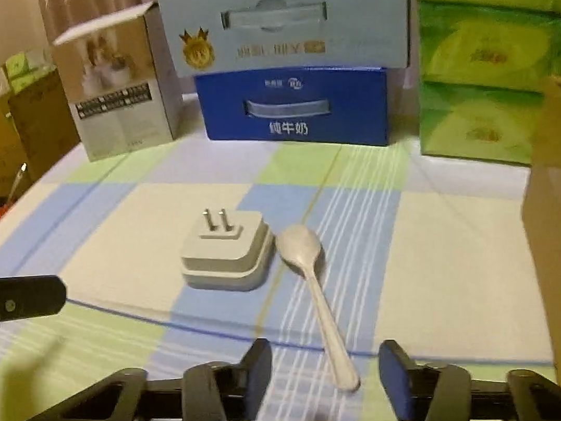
Between the adapter and the small product box @ (291, 104), which is wider in real life?
The small product box.
Which way, closer to the camera or farther from it, must the adapter be carried to arrive at the small product box @ (291, 104)?
Farther.
On the screen, to get to the small product box @ (291, 104), which vertical direction does the adapter need to take?
Up.
Could you work out how the adapter @ (224, 253) must move to reach the spoon @ (300, 248), in terms of the camera's left/right, up/down and forward/back?
Right 2.0 inches; up 0.1 inches; forward 0.6 inches.
